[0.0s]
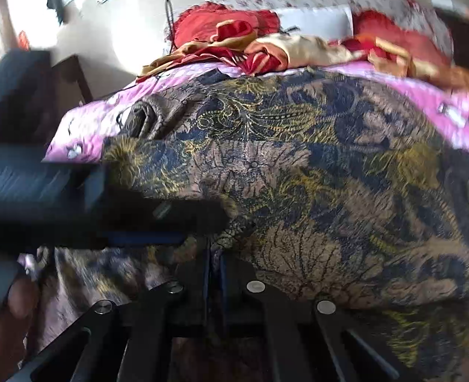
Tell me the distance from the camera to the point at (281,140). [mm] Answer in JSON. {"result_mm": 211}
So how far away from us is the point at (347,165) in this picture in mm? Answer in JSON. {"result_mm": 167}
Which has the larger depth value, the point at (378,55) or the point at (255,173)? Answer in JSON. {"result": "point at (378,55)"}
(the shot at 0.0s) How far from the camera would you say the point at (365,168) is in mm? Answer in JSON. {"result_mm": 161}
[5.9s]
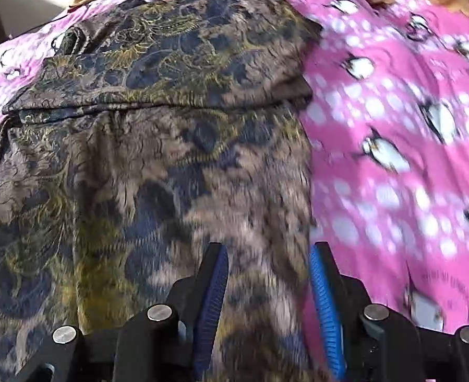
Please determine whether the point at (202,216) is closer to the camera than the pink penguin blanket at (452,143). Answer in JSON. {"result": true}
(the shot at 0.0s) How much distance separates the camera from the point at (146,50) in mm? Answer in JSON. {"result_mm": 1160}
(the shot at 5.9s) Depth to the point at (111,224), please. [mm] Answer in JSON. {"result_mm": 230}
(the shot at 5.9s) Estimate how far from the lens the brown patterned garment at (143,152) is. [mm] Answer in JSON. {"result_mm": 277}
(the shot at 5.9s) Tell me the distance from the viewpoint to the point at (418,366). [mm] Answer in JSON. {"result_mm": 54}
